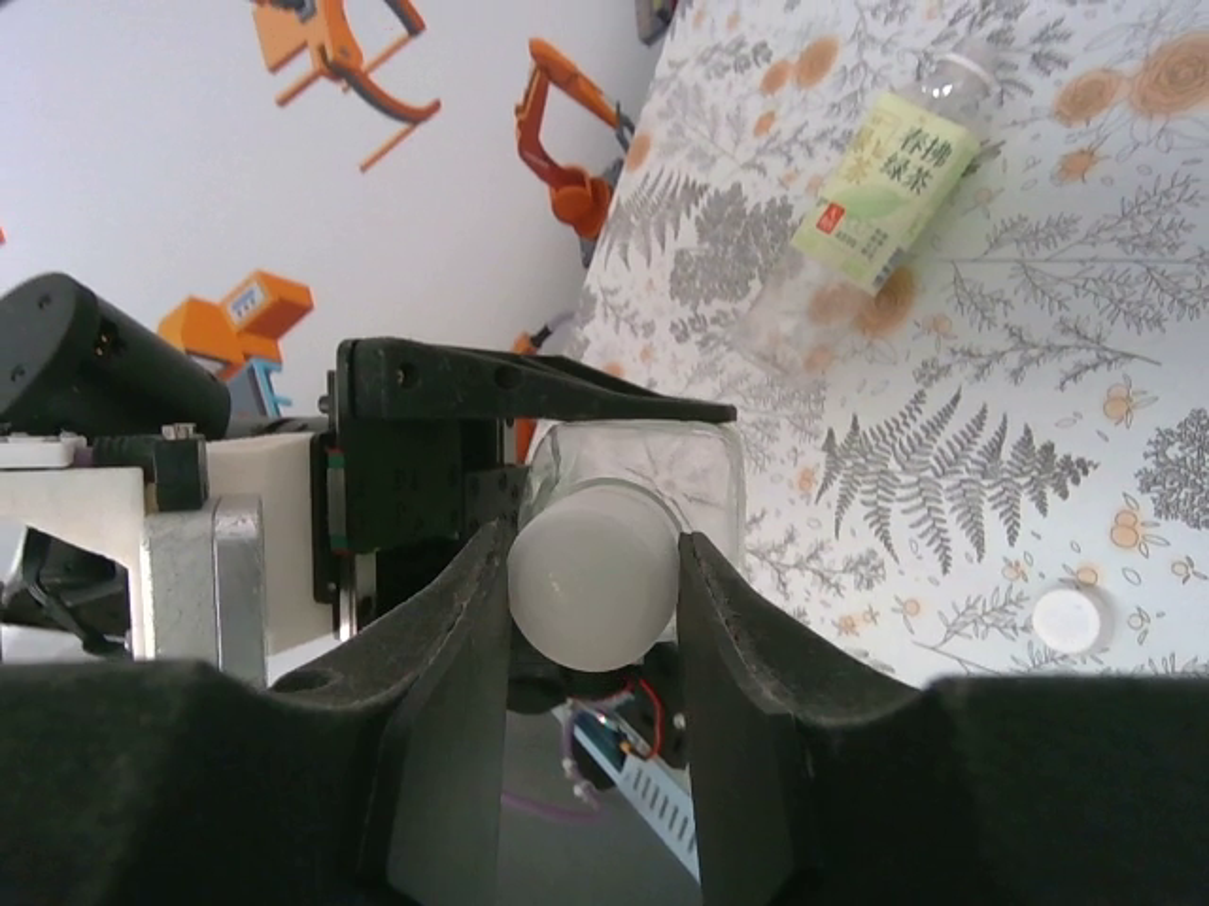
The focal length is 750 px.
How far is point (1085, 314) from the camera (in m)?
0.363
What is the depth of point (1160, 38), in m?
0.363
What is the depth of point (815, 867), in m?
0.061
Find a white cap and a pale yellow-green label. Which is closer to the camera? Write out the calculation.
White cap: pixel (594, 565), depth ~ 14.2 cm
Pale yellow-green label: pixel (909, 155), depth ~ 41.1 cm
Comparison: 14.2 < 41.1
Closer: white cap
